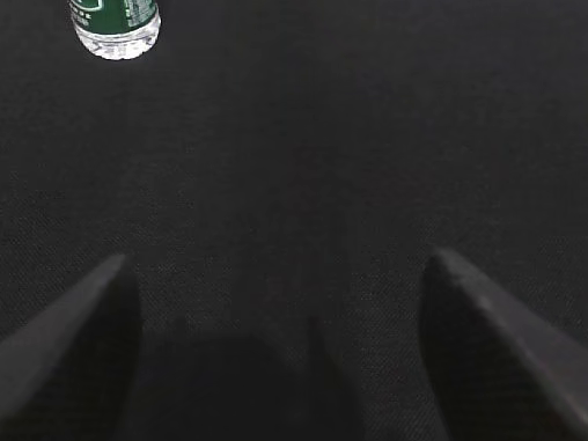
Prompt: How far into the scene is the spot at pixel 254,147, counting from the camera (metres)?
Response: Roughly 0.339 metres.

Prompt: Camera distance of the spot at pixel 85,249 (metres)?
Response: Maybe 0.295 metres.

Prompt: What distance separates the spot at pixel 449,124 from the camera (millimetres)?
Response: I'd say 357 millimetres.

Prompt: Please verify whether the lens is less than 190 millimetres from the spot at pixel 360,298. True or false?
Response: False.

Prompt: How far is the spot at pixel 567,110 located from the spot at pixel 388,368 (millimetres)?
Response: Around 217 millimetres.

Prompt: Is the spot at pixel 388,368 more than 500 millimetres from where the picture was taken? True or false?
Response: False.

